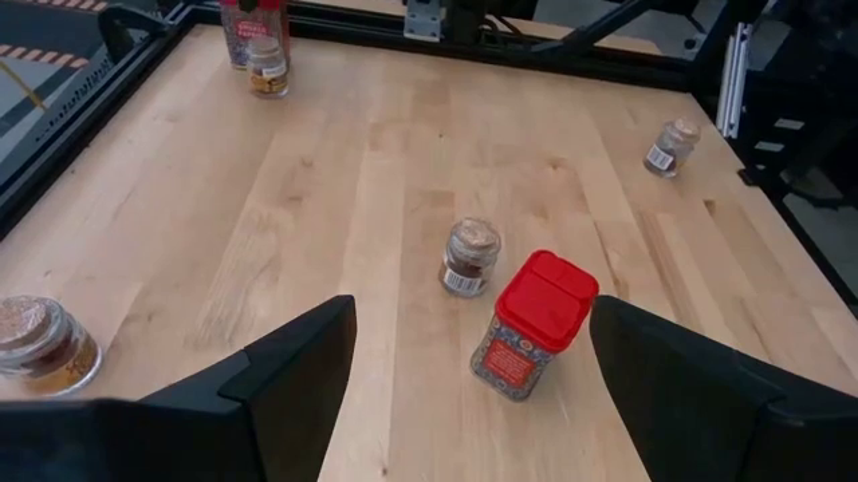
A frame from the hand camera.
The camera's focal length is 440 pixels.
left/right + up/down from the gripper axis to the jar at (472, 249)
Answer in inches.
Right: 0.7 inches, down: 2.1 inches
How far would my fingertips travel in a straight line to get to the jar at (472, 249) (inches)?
8.0 inches
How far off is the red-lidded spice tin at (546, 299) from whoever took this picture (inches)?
10.1 inches
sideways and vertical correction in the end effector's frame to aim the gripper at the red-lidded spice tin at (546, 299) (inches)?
Right: 2.2 inches, down: 2.4 inches
